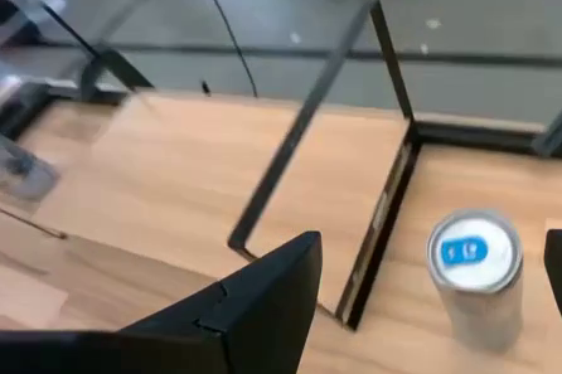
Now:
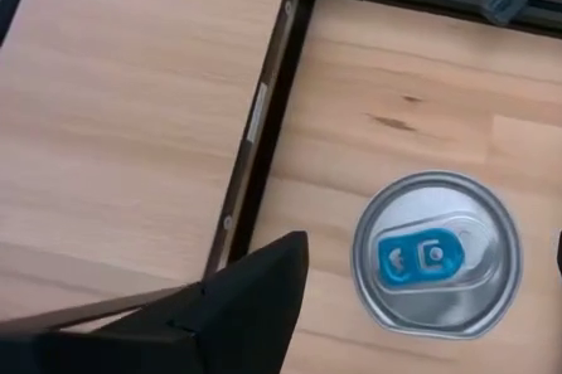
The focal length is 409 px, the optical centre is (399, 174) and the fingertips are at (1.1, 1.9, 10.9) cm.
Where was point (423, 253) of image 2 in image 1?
[466, 248]
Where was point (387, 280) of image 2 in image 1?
[445, 262]
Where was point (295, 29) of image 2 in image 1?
[407, 166]
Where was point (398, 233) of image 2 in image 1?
[457, 238]
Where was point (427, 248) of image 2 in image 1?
[468, 245]
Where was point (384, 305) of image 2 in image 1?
[445, 276]
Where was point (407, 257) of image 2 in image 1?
[457, 250]
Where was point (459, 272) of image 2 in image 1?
[486, 258]
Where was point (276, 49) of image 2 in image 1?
[395, 176]
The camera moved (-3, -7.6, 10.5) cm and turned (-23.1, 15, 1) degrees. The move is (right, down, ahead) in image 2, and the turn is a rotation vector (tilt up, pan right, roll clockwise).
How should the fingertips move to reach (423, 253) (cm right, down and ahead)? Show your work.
In image 1: (466, 248)
Lens distortion: small
Corrected for the turn = (466, 248) rotated by (23.1, -15, -1) degrees = (357, 80)
Disparity in y = 80 - 253 = -173 px
Pixels from centre = 80 - 174 = -94 px
Depth = (focal length * move down - pixels from centre * move ahead) / disparity = (409 * (-7.6) - (-94) * 10.5) / (-173) = (-3108.4 - (-987)) / (-173) = -2121.4 / (-173) = 12.3 cm
Right of the camera = (x - centre x) * depth / focal length = (423 - 399) * 12.3 / 409 = 0.7 cm
Down from the camera = (y - centre y) * depth / focal length = (253 - 174) * 12.3 / 409 = 2.4 cm
From the fingertips = (right, down, depth) - fingertips = (0.7, 2.4, 12.3) - (1.1, 1.9, 10.9) = (-0.4, 0.5, 1.4) cm
Between the fingers? maybe
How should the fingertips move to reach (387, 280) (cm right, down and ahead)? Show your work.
In image 1: (445, 262)
Lens distortion: small
Corrected for the turn = (445, 262) rotated by (23.1, -15, -1) degrees = (336, 94)
Disparity in y = 94 - 280 = -186 px
Pixels from centre = 94 - 174 = -80 px
Depth = (focal length * move down - pixels from centre * move ahead) / disparity = (409 * (-7.6) - (-80) * 10.5) / (-186) = (-3108.4 - (-840)) / (-186) = -2268.4 / (-186) = 12.2 cm
Right of the camera = (x - centre x) * depth / focal length = (387 - 399) * 12.2 / 409 = -0.4 cm
Down from the camera = (y - centre y) * depth / focal length = (280 - 174) * 12.2 / 409 = 3.2 cm
From the fingertips = (right, down, depth) - fingertips = (-0.4, 3.2, 12.2) - (1.1, 1.9, 10.9) = (-1.5, 1.3, 1.3) cm
Between the fingers? maybe
